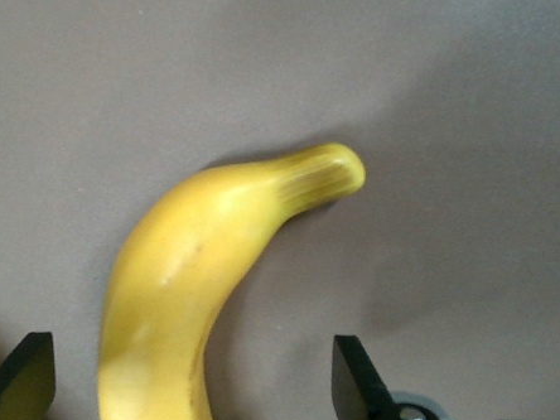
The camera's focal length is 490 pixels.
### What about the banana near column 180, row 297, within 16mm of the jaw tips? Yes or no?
no

